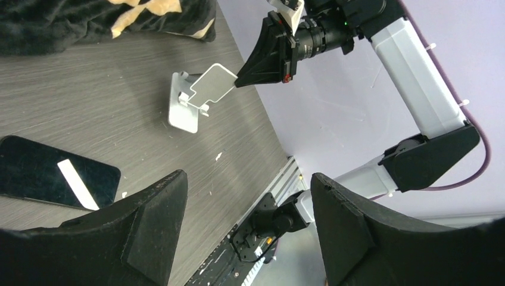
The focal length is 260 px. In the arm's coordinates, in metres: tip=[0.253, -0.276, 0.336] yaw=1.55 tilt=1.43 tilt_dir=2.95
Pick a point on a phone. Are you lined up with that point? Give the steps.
Phone: at (47, 175)
Spot straight below the gripper: (59, 231)
Offset right in the picture ≈ -0.036 m
Offset up in the picture ≈ 0.065 m
Picture right, in the arm's axes = (cos(yaw), sin(yaw)) = (cos(1.55), sin(1.55)) = (0.021, 1.000)
Picture up, in the arm's axes = (-sin(yaw), cos(yaw)) = (-1.000, 0.021)
Move = offset right * picture right + offset up * picture up = -0.036 * (0.021, 1.000) + 0.065 * (-1.000, 0.021) = (-0.066, -0.035) m
New position = tip + move = (0.253, -0.276) + (-0.066, -0.035) = (0.187, -0.311) m
Distance to move = sqrt((-0.066)^2 + (-0.035)^2) = 0.075 m
Lined up (within 0.02 m)? 0.075 >= 0.02, so no
